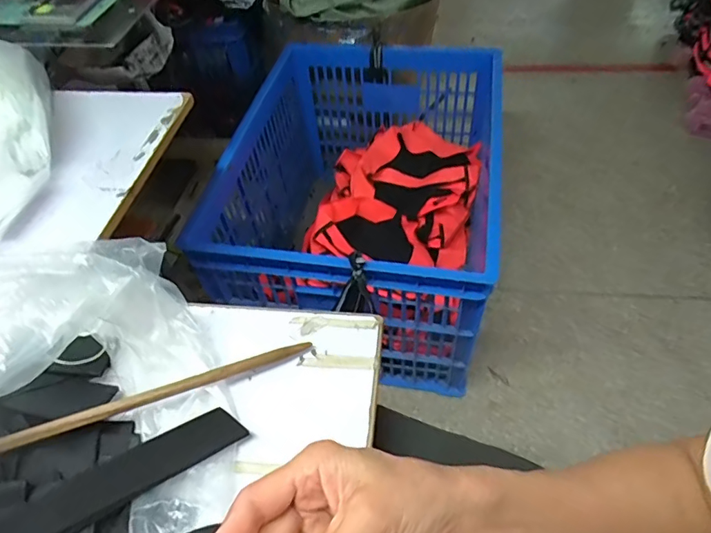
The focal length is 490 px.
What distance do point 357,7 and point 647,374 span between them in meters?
1.265

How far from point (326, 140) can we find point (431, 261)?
58.6 centimetres

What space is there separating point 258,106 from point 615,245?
3.816 feet

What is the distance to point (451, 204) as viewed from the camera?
4.407ft

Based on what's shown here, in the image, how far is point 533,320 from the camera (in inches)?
54.49

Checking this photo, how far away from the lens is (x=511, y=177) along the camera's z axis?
1658 mm

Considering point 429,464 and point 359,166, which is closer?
point 429,464

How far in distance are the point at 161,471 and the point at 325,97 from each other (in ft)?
4.245

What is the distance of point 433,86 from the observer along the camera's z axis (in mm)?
1420

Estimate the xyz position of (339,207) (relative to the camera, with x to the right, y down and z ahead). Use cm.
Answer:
(-4.3, -15.5, 128.4)

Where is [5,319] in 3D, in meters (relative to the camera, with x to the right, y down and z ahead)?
(-0.282, 0.042, 0.394)

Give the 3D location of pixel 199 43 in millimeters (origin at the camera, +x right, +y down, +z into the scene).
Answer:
(-488, -700, 1534)

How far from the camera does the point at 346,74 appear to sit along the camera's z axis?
1.416m

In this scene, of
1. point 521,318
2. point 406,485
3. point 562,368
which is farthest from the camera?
point 521,318

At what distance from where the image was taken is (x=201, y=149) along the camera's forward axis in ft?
5.434

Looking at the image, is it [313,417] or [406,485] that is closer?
[406,485]

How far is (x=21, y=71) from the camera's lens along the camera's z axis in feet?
2.209

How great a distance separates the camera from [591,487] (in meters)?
0.289

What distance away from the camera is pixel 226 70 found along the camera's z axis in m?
1.626

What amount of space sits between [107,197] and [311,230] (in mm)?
632

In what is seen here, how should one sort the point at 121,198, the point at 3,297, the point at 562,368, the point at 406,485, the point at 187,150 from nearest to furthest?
1. the point at 406,485
2. the point at 3,297
3. the point at 121,198
4. the point at 562,368
5. the point at 187,150

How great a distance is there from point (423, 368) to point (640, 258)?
0.804 metres

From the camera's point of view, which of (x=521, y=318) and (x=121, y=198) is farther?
(x=521, y=318)
